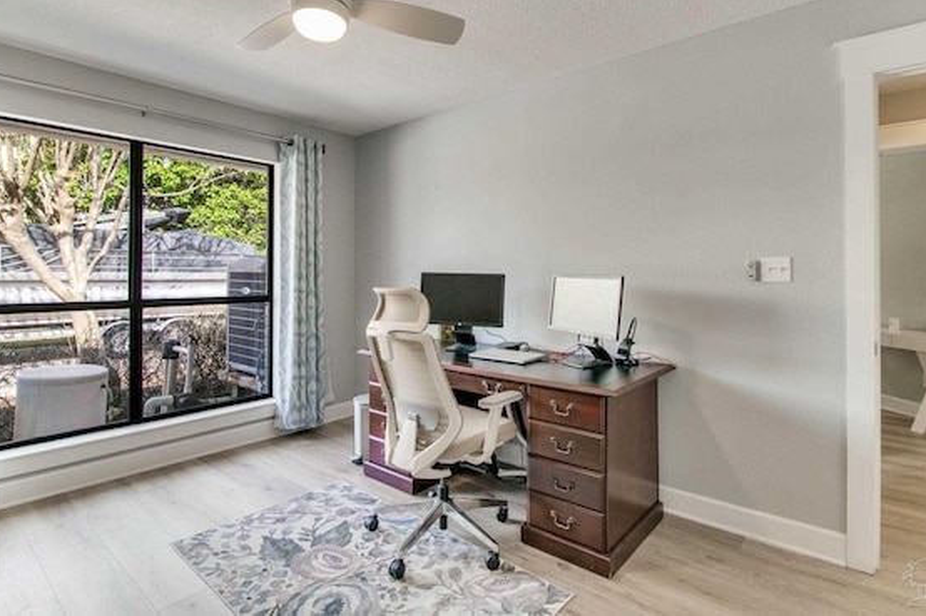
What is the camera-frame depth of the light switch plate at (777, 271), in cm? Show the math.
Opposite edges: (760, 269), (792, 269)
Actual span parallel to the image plane ~ 15.1 cm
Span in the image = 792 - 760 = 32 px
Focal length ~ 480 px
Depth = focal length * actual span / span in the image = 480 * 15.1 / 32 = 226.5 cm
